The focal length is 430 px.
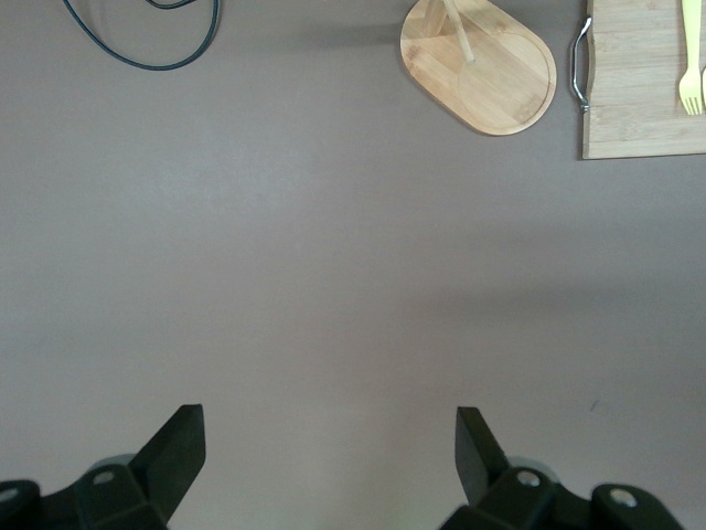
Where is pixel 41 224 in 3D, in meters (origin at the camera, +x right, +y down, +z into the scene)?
(-0.459, -0.066, 0.617)

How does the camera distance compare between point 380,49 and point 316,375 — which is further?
point 316,375

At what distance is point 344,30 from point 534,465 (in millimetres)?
685

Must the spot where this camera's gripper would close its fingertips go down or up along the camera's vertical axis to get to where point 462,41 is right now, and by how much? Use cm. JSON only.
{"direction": "up", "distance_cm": 29.5}

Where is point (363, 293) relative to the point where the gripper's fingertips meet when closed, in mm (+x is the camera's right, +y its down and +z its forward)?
(20, -29, 452)

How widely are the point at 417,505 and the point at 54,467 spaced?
58.1 cm

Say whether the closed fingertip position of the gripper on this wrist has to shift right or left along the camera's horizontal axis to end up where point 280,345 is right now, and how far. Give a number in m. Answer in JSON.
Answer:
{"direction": "left", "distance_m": 0.102}

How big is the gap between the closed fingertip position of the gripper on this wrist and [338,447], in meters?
0.53

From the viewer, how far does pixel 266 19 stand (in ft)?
1.85

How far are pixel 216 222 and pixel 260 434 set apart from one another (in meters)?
0.33

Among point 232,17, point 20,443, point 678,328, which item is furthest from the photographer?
point 20,443

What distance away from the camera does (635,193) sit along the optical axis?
0.58m

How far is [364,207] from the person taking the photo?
1.961ft

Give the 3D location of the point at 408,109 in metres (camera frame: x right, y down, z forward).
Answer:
(0.070, -0.216, 0.576)

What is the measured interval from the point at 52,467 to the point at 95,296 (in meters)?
0.30

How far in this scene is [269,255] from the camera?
2.009 ft

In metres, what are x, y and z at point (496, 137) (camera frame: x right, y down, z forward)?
(0.190, -0.179, 0.577)

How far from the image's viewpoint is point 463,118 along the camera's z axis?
1.868 ft

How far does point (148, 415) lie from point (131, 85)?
485 millimetres

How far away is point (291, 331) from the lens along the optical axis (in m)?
0.63

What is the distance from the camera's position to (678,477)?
642 mm

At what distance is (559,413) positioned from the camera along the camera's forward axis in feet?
2.08

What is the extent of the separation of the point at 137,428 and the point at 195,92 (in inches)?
20.18

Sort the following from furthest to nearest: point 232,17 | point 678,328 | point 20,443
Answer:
1. point 20,443
2. point 678,328
3. point 232,17

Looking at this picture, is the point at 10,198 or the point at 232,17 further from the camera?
the point at 10,198

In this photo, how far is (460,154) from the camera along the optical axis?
582 millimetres

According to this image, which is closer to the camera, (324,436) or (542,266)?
(542,266)
